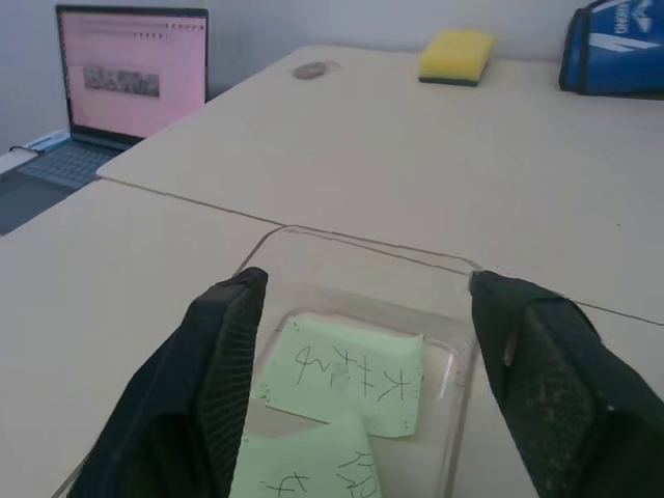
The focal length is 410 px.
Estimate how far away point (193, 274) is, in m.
0.286
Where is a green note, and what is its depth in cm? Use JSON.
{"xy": [328, 370], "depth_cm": 22.5}
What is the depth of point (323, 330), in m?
0.246
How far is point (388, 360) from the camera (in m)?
0.227
